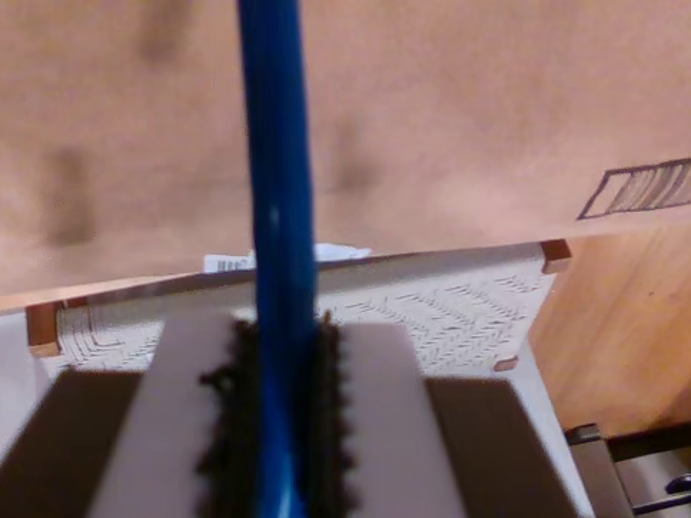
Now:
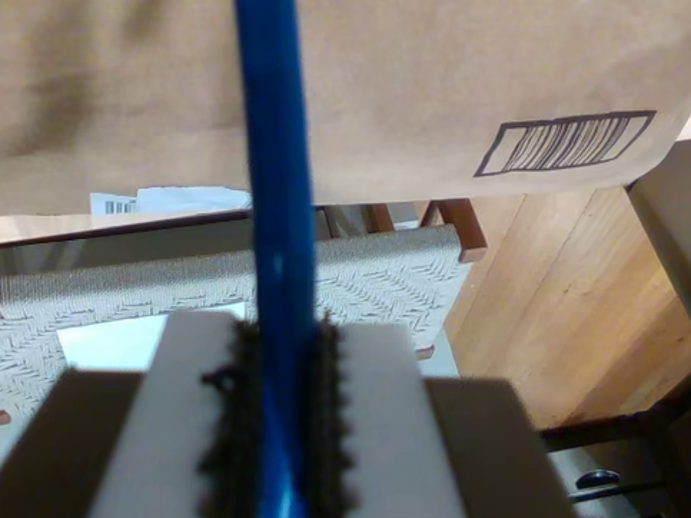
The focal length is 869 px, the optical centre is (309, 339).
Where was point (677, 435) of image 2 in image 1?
out of view
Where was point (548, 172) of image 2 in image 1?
[651, 211]
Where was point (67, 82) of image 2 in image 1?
[191, 160]
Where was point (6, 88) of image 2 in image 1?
[136, 169]
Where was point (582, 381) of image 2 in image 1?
[670, 384]
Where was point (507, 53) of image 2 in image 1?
[611, 106]
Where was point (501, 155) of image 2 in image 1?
[604, 199]
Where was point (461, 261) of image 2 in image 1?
[545, 271]
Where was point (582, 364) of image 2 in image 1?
[670, 366]
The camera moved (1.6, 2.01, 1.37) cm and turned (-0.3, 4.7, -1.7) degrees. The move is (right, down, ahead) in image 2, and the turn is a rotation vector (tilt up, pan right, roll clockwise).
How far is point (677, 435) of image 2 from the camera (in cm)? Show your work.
Match in image 1: out of view, so can't triangulate
Estimated depth ≈ 334.3 cm
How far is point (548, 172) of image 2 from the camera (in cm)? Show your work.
Match in image 1: (651, 211)
Lens distortion: small
Corrected for the turn = (651, 211) rotated by (0.3, -4.7, 1.7) degrees = (575, 219)
Parallax in y = 219 - 172 = 47 px
Pixels from centre = 219 - 339 = -120 px
Depth = (focal length × move down - pixels from centre × move ahead) / parallax = (869 × 2.01 - (-120) × 1.37) / 47 = (1746.69 - (-164.4)) / 47 = 1911.09 / 47 = 40.7 cm
